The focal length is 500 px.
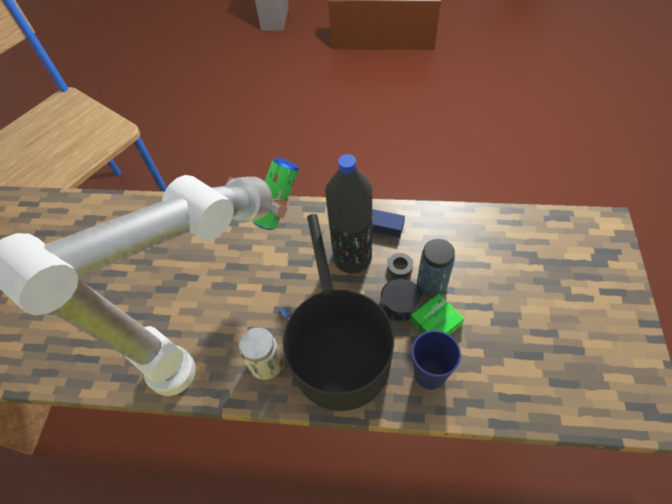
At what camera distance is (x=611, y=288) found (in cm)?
103.9

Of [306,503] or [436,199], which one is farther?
[436,199]

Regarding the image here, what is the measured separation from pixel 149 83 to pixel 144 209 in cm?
212.3

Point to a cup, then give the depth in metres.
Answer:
(434, 358), 0.962 metres

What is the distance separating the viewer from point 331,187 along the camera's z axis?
0.90 m

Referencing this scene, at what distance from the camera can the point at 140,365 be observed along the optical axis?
2.875 feet

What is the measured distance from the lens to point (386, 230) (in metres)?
1.13

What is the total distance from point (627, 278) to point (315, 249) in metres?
0.66

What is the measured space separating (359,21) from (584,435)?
216.3 cm

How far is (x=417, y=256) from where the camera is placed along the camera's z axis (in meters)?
1.11

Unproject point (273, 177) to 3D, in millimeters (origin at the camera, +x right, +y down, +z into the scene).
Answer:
(-117, -139, 933)

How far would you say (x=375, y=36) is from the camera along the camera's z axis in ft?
8.24

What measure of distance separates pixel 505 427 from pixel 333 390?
1.049 ft

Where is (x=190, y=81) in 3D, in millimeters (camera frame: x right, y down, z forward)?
(-738, -866, 2523)

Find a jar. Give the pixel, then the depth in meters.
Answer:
(435,267), 0.951 meters

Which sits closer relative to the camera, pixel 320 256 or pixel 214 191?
pixel 214 191

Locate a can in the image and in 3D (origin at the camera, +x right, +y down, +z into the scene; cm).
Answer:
[279, 187], at (-10.7, -12.1, 93.7)

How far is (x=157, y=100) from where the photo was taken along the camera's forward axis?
2457mm

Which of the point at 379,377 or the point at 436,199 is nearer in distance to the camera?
the point at 379,377

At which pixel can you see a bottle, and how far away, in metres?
(349, 217), 0.919 metres

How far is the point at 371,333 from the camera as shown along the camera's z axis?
101.2cm
